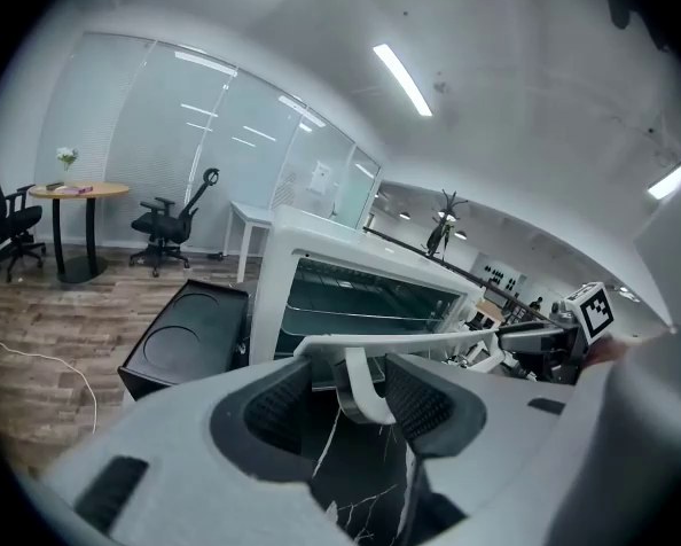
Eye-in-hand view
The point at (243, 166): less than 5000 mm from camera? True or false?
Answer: True.
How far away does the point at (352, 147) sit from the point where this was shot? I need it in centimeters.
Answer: Close to 272.6 cm.
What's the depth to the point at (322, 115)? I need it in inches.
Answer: Roughly 82.5 in.
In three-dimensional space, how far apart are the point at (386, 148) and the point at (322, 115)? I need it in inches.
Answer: About 67.4 in, straight-line.
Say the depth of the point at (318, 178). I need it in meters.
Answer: Looks like 2.661 m.
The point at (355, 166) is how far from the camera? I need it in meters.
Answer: About 3.019 m.
